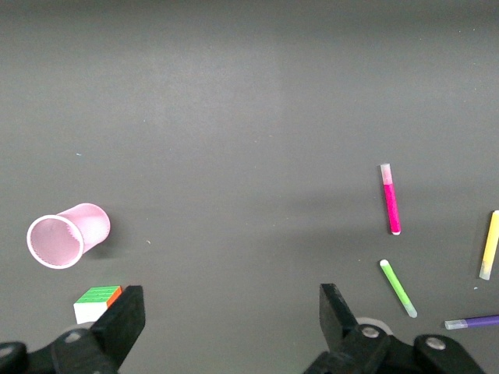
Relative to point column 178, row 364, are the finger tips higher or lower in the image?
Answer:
higher
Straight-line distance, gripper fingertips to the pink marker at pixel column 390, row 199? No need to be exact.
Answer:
18 in
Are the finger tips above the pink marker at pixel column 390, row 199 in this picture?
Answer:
no
